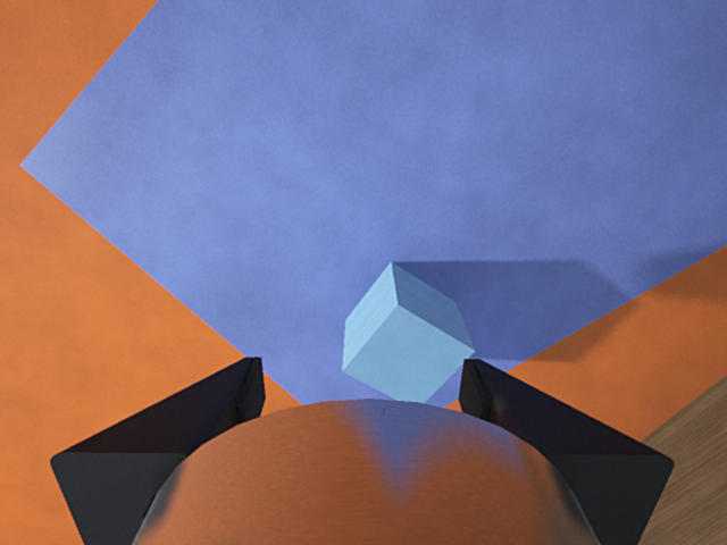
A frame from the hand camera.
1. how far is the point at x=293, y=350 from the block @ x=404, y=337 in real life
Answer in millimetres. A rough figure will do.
Straight line: 76 mm.
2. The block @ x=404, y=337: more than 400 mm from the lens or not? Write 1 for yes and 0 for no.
0
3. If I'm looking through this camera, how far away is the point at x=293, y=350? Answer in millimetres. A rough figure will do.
I'd estimate 216 mm.
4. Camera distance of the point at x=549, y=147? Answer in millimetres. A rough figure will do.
It's 170 mm away.
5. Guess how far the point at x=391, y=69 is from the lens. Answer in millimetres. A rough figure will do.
Its depth is about 157 mm.
